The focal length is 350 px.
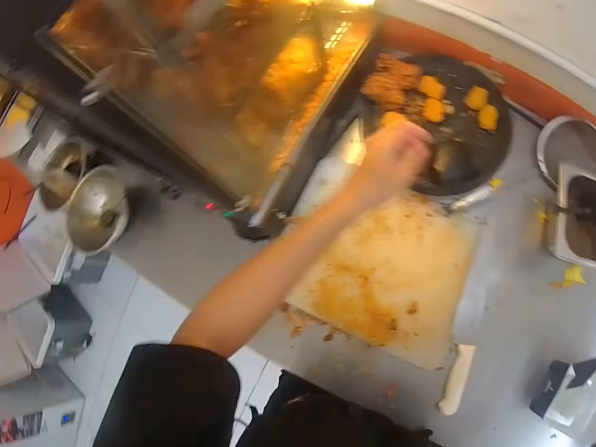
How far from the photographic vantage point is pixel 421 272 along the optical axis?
56.1cm

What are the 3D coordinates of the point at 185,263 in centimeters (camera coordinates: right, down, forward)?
(-24.4, 8.2, 71.4)

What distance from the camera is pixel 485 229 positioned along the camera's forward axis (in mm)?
557

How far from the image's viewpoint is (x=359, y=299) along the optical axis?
0.576 meters

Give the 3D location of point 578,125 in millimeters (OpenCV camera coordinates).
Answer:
(552, -221, 507)

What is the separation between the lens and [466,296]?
1.752 ft

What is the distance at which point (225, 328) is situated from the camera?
0.358m

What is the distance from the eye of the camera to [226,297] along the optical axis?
366mm

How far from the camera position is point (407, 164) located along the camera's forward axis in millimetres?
399

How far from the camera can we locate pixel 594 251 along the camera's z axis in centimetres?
47.6

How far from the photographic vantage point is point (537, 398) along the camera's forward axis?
46.4 centimetres

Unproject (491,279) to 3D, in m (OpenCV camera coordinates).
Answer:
(0.338, 0.093, 0.533)

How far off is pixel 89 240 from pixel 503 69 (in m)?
0.936

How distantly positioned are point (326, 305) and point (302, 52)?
0.431 meters

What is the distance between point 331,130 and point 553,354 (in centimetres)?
61.0

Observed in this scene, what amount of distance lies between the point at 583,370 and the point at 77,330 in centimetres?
197.9
